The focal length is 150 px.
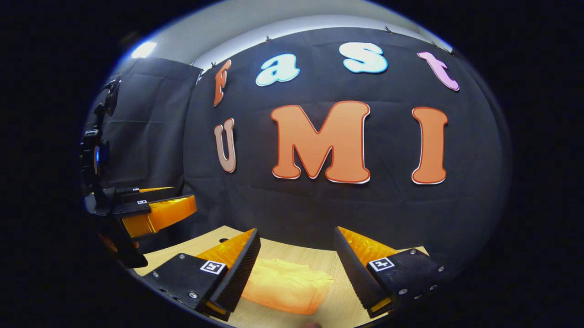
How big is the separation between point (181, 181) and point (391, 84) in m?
1.197

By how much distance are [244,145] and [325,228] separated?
541 millimetres

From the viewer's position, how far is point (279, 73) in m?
0.529

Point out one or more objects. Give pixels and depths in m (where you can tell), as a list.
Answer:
- folded shirt (284, 285)
- wooden table (329, 259): 0.487 m

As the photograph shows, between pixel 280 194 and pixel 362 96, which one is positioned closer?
pixel 362 96

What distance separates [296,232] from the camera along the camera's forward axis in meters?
0.582

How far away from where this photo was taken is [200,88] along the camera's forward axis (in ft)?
2.353

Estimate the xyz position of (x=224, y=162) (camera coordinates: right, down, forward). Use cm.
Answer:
(-35.5, -3.0, 70.1)

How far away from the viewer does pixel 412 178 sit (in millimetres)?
361

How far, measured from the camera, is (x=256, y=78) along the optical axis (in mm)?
578

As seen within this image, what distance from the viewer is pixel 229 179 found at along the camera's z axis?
70.3cm

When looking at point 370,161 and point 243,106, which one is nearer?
point 370,161

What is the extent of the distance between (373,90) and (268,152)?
48.7cm

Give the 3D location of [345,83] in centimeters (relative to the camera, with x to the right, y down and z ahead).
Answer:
(19.2, -35.1, 42.3)

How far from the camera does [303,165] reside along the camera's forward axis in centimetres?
51.6

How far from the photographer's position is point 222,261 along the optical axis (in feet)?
0.250

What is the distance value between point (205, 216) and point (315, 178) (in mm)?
743
